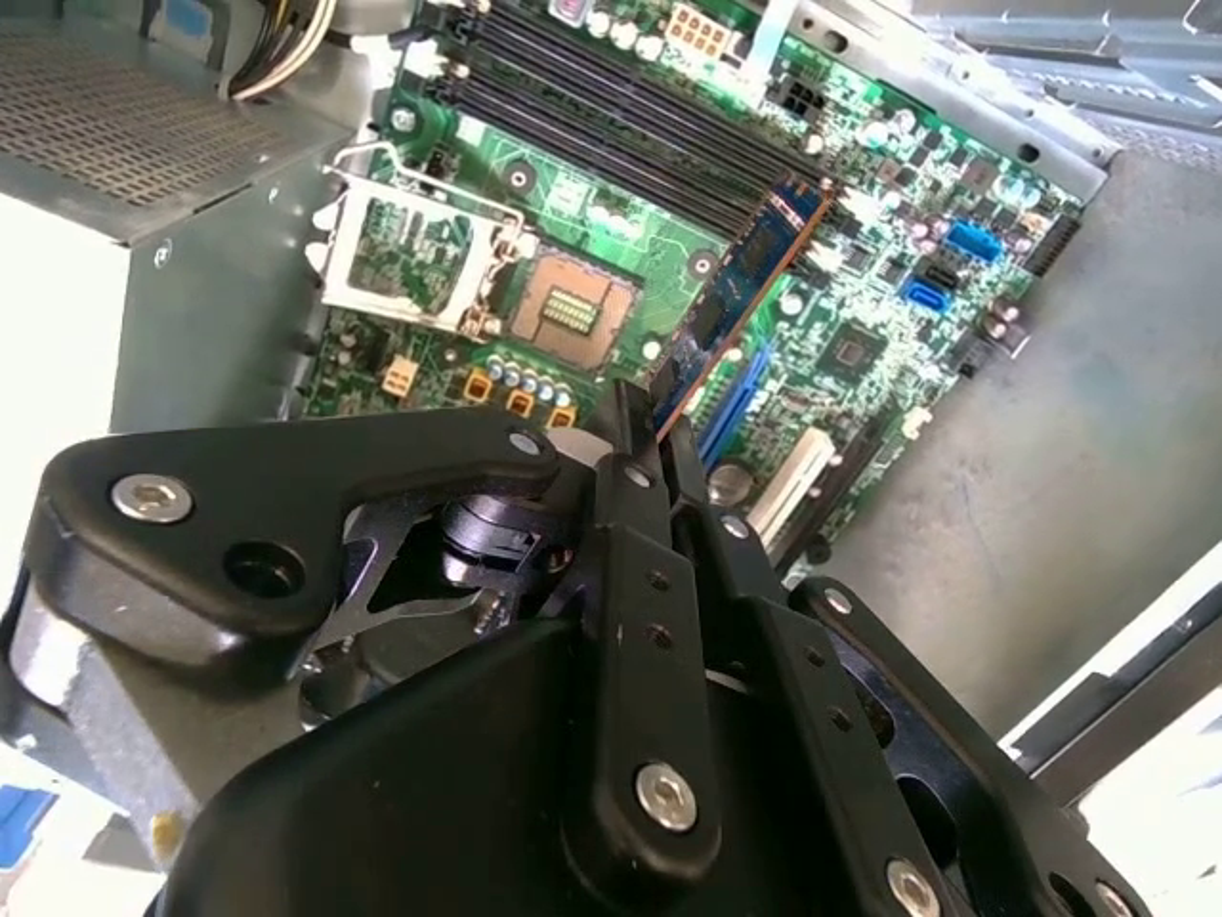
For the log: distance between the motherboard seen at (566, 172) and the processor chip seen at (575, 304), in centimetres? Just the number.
4.9
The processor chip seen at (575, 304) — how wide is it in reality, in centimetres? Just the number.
4.0
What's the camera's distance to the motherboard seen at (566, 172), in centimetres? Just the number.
27.1
